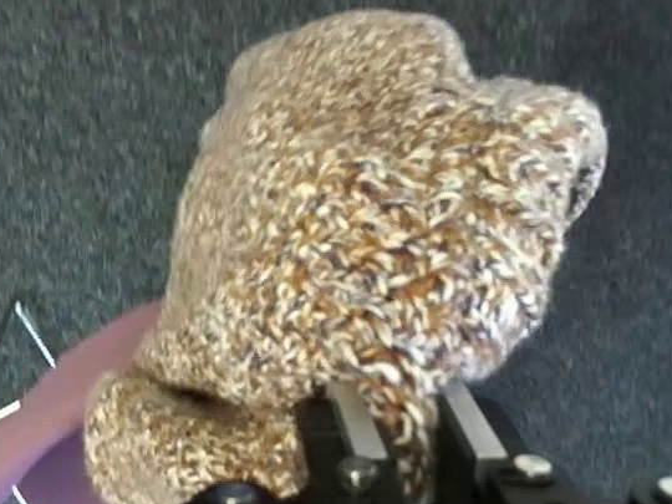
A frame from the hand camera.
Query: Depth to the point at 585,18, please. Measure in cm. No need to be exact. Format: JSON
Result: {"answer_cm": 132}
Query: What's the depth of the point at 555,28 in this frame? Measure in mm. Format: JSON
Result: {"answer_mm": 1316}
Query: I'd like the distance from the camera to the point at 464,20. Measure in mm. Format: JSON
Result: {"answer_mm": 1290}
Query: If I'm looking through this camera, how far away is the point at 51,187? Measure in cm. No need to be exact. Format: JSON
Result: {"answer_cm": 124}
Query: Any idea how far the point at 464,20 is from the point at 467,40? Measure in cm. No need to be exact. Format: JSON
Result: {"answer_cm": 3}
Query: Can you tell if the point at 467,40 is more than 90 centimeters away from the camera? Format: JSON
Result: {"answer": true}
